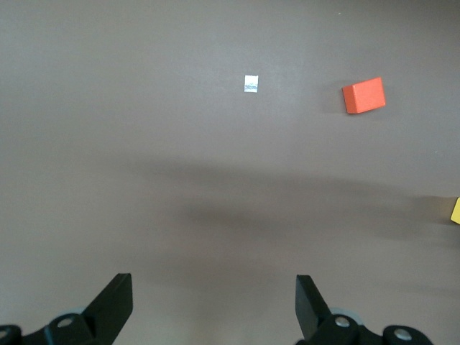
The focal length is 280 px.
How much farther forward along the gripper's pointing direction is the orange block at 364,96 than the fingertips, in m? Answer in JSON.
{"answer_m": 0.315}
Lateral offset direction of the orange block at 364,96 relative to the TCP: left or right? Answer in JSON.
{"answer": "right"}
